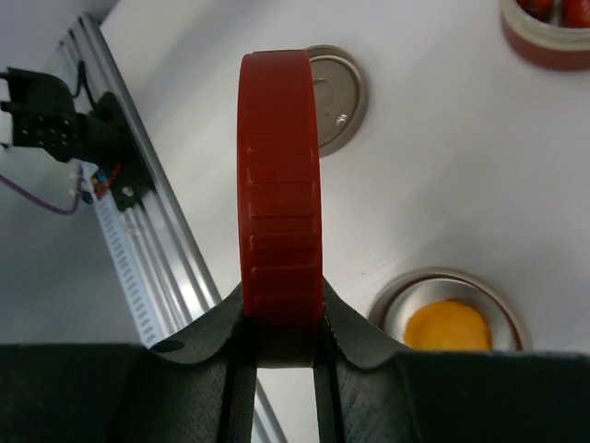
<question>the depth at the metal bowl located at (415, 290)? Reply in plain English.</question>
<answer>It's about 298 millimeters away.</answer>
<question>Is the red lid's width bigger than 8 millimeters? Return a boolean.</question>
<answer>True</answer>
<question>Can you estimate how long the red lid is? Reply in plain English.</question>
<answer>75 millimeters end to end.</answer>
<question>For the log: distance between the red lid located at (279, 205) and the metal bowl located at (415, 290)? Reply in plain English.</question>
<answer>My estimate is 243 millimeters.</answer>
